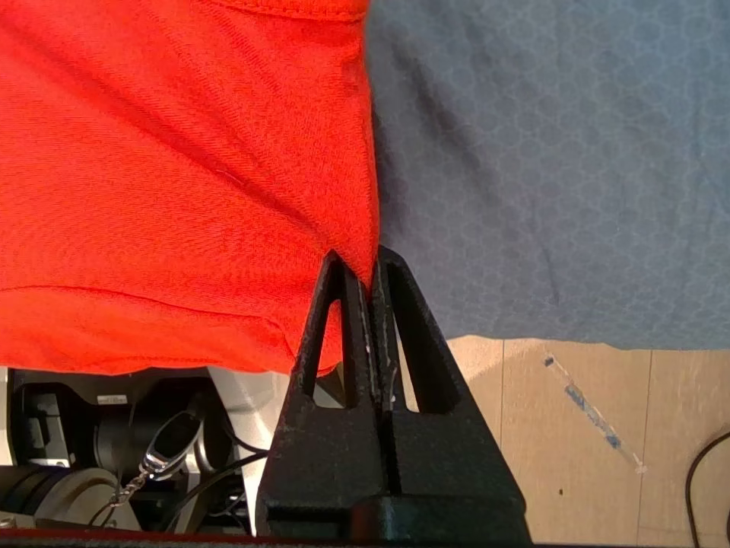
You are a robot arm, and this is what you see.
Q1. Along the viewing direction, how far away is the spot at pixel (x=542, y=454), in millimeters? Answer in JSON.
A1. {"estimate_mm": 767}

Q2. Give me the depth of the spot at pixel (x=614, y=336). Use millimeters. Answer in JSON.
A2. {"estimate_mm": 225}

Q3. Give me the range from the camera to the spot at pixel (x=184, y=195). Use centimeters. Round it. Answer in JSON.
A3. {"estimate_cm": 16}

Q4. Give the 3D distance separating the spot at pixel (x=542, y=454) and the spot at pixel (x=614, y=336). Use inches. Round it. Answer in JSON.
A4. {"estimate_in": 24}

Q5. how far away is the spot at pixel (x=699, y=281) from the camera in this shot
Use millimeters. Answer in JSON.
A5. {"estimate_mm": 186}

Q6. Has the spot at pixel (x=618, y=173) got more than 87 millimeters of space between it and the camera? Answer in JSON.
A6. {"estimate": true}

